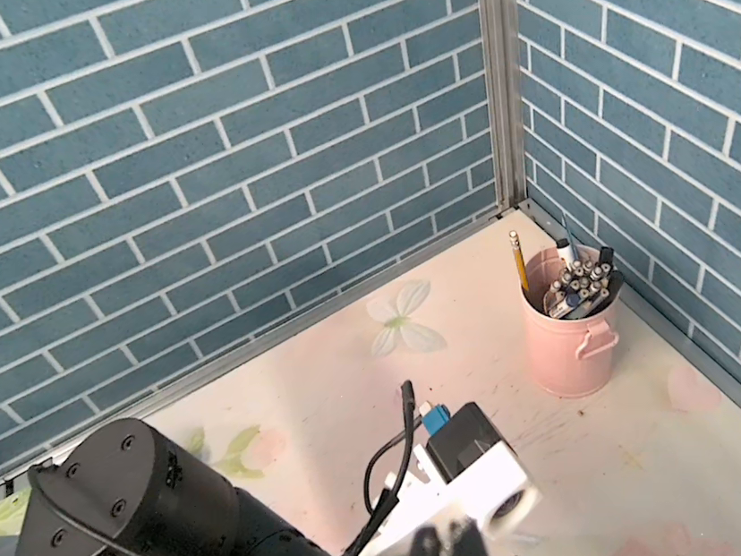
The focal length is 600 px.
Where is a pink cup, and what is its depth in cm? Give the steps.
Location: (570, 349)
Edge pixels: (527, 327), (608, 318)
Size in pixels = √((608 - 527)² + (327 - 318)²) = 81 px
Physical size ≈ 7.4 cm
Distance = focal length × physical size / size in pixels = 600 × 7.4 / 81 = 54.8 cm
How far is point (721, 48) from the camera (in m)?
0.47
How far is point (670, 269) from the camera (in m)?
0.65
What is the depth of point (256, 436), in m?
0.63
